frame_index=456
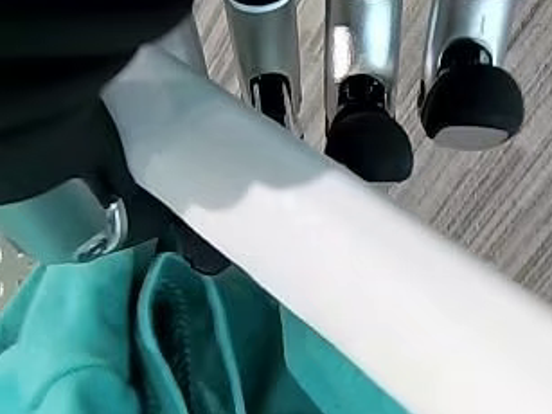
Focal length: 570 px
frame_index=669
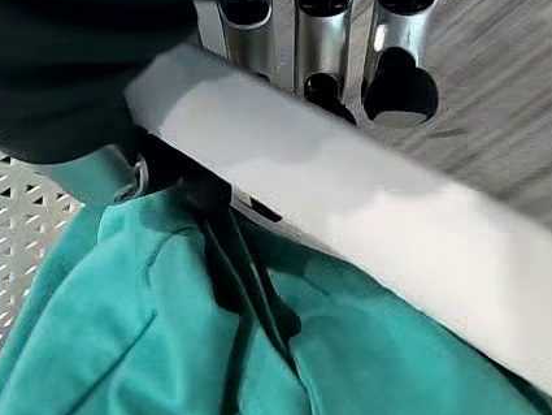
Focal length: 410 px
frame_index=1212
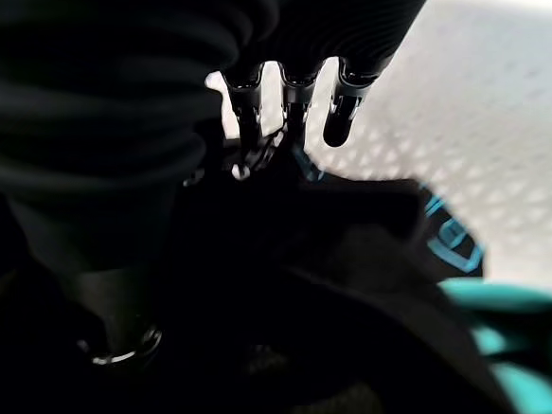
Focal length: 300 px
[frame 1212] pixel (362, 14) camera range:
0.078 meters
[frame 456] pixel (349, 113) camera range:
0.146 meters
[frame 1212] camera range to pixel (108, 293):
0.075 meters
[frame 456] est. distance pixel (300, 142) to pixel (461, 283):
0.030 meters
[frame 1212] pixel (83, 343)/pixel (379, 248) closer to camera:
pixel (83, 343)
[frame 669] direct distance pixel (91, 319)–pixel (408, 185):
0.088 meters
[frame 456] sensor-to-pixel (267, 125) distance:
0.084 meters
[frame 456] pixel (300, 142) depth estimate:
0.082 meters
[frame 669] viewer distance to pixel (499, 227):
0.069 meters
